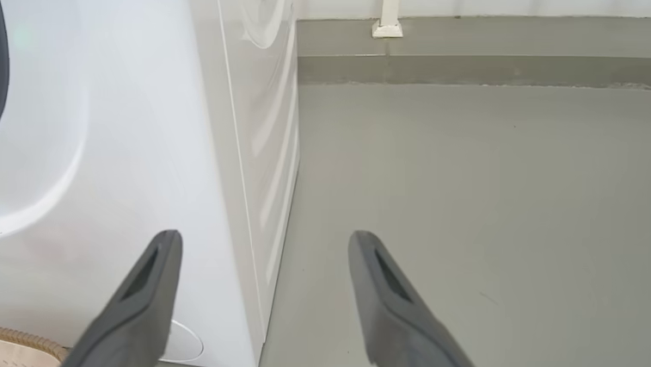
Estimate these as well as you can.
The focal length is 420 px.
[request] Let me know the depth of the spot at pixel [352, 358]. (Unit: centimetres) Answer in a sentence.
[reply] The spot at pixel [352, 358] lies at roughly 48.2 cm from the camera.
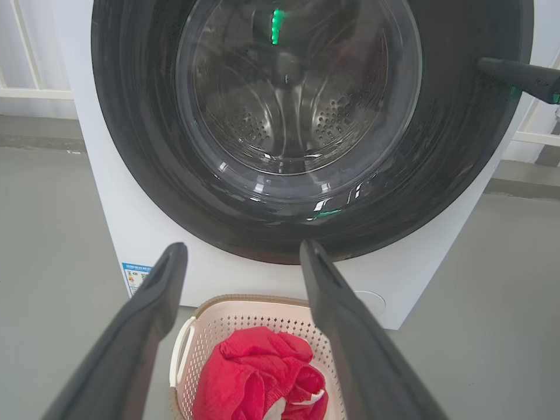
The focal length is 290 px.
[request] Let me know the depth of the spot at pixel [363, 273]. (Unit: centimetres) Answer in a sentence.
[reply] The spot at pixel [363, 273] lies at roughly 51.4 cm from the camera.
